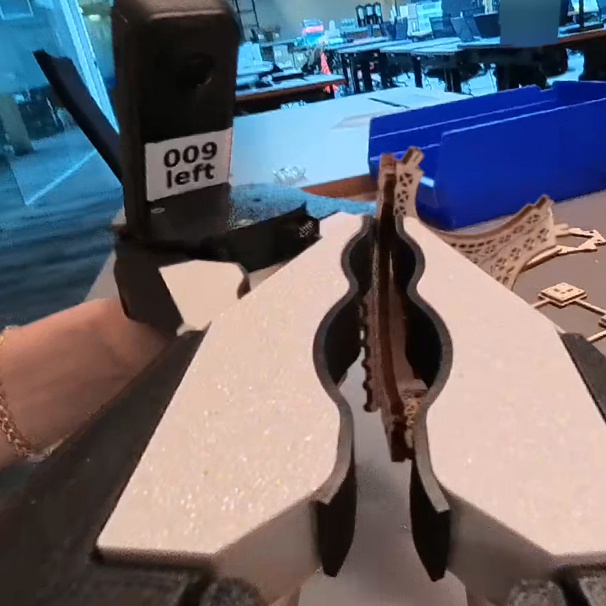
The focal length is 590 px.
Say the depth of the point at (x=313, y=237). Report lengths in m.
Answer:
About 0.251 metres from the camera.
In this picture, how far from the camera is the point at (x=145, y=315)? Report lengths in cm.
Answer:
Roughly 19.2 centimetres from the viewpoint.
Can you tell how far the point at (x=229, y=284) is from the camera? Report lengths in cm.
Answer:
Estimated at 20.1 centimetres.
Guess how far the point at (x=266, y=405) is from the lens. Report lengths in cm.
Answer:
The point at (x=266, y=405) sits about 8.4 centimetres away.
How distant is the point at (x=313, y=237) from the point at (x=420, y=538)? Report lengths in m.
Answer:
~0.183 metres
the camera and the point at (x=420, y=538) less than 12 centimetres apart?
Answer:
Yes
